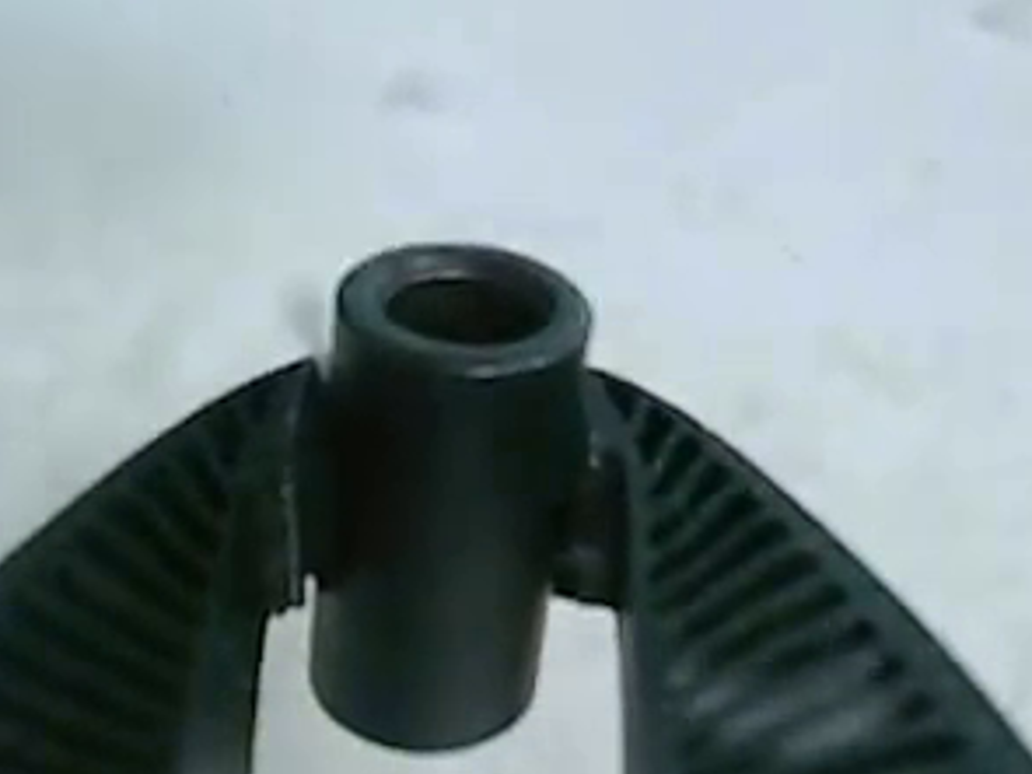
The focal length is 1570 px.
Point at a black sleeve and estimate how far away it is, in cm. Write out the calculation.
Pixel: (442, 488)
Opposite edges: (375, 740), (497, 251)
Span in the image = sqrt((497 - 375)^2 + (740 - 251)^2) = 504 px
Physical span ≈ 4.2 cm
Distance from the camera = focal length * physical span / span in the image = 1570 * 4.2 / 504 = 13.1 cm
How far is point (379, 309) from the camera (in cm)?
12.2
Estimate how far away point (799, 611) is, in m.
0.10
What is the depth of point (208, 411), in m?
0.12
